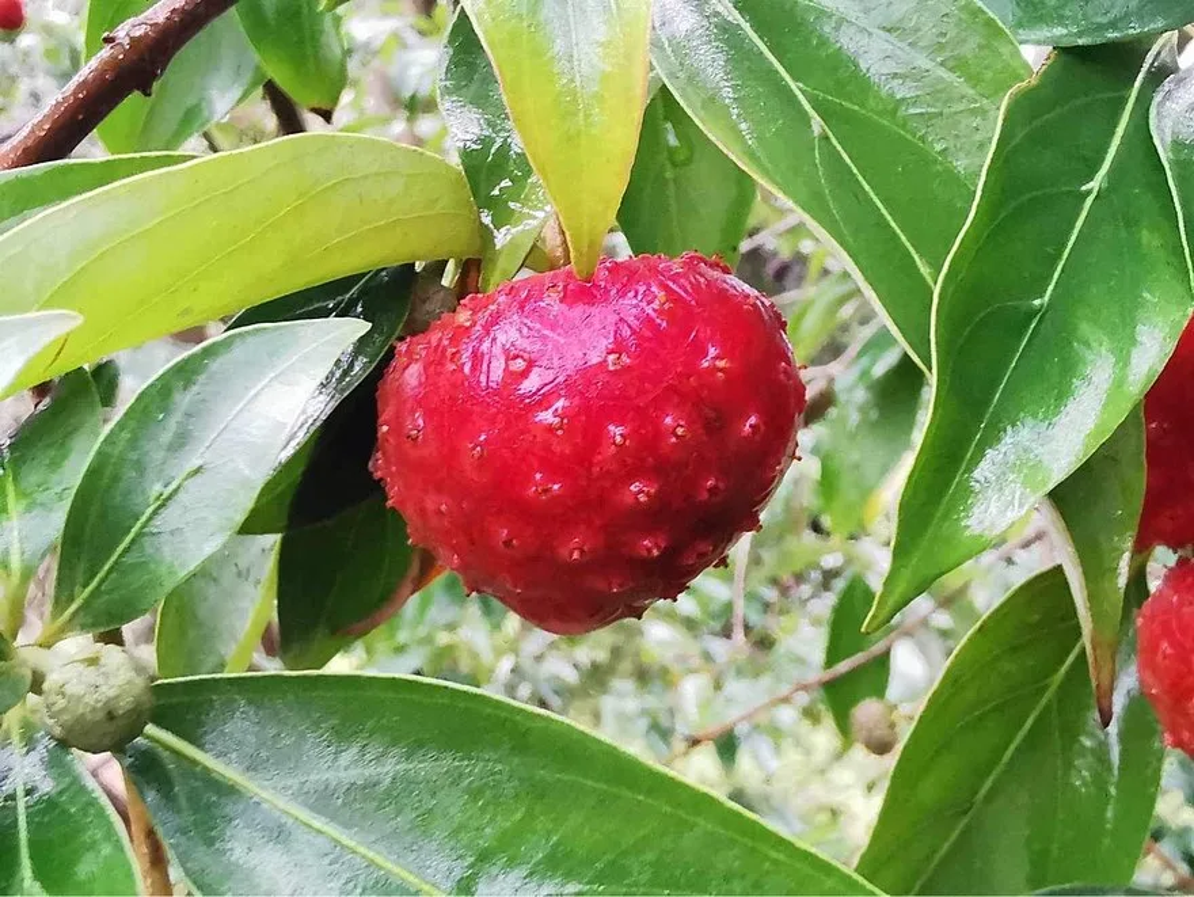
How far back from the lens is point <653, 443>, in cm? 11.7 centimeters
How far back from the lens is the unripe green fruit at pixel <97, 700>, in cm? 12.2 centimeters
How far back from the lens is the light green leaf at pixel <432, 798>, in cm? 11.8 centimeters
How far back from the lens is the bumpy red fruit at pixel <590, 433>, in cm? 11.7 centimeters
How far back from the lens is point <392, 285>, in cm? 13.5 centimeters
How far back from the lens is point <1152, 78>, in cm? 12.6 centimeters
